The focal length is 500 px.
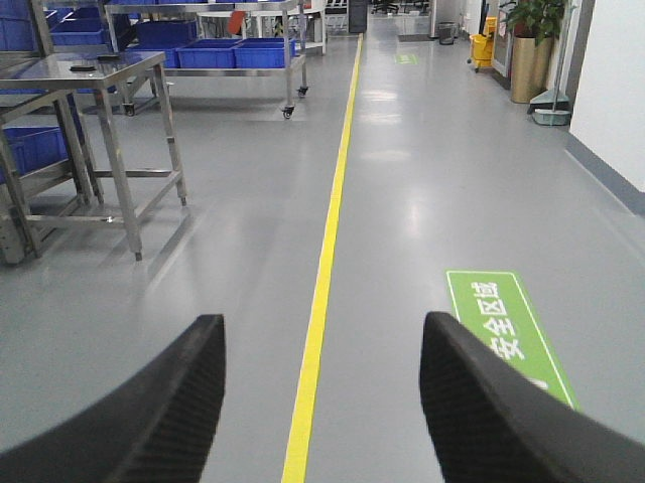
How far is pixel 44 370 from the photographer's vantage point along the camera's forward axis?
1.610 meters

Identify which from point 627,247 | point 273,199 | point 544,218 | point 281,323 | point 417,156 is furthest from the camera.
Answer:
point 417,156

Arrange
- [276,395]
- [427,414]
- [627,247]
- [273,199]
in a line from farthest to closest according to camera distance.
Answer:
[273,199], [627,247], [276,395], [427,414]

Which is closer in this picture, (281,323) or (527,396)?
(527,396)

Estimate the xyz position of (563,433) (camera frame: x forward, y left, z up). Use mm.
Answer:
(72, -34, -30)

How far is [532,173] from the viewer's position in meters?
2.732

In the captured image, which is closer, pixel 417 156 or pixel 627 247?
pixel 627 247

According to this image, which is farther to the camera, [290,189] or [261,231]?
[290,189]

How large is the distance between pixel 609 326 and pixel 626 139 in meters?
1.223

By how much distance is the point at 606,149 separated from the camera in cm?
260.7

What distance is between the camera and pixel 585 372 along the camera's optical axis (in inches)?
60.86

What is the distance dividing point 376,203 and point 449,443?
8.534 ft

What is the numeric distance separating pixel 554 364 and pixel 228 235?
1496mm

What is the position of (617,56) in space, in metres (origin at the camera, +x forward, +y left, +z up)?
(2.405, -1.414, 0.814)

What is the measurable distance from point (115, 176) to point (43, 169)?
0.734 metres

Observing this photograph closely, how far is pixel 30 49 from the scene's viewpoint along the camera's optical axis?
2.402m

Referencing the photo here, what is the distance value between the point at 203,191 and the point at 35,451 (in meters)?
2.920

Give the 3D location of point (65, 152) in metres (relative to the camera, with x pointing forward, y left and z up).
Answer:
(2.647, 1.357, 0.389)

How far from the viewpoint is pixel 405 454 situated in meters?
1.299

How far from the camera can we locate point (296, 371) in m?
1.571

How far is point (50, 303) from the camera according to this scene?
1945 mm

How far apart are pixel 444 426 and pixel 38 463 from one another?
0.246 ft

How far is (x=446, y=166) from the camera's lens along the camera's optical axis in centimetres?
289.2
